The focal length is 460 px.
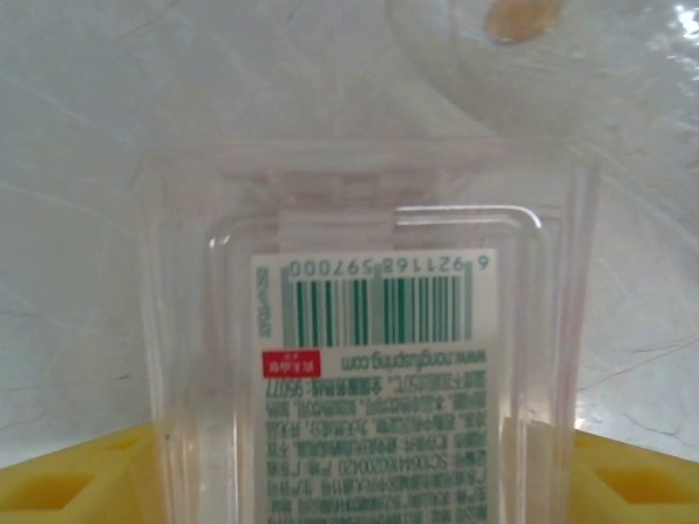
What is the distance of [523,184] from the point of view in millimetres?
108

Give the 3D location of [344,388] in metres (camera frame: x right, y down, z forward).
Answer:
(-0.001, 0.019, 0.069)

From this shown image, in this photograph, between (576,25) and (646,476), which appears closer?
(646,476)

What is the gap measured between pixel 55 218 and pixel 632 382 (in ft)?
0.473

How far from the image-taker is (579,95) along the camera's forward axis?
10.6 centimetres

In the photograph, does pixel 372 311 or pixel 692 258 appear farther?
pixel 692 258

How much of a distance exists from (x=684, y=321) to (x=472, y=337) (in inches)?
3.21

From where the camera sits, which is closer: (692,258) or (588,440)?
(588,440)

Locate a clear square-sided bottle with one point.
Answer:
(368, 374)

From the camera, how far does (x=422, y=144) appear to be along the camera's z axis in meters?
0.104

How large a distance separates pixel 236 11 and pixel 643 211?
0.104 meters

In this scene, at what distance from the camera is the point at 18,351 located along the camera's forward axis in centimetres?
10.1

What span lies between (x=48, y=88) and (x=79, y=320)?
0.164ft

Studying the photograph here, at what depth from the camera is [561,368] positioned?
0.116m

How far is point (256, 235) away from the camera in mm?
103

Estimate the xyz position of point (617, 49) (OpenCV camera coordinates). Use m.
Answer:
(0.061, -0.048, 0.106)

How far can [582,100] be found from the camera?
10.6cm

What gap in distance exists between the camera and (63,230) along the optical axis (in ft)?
0.322
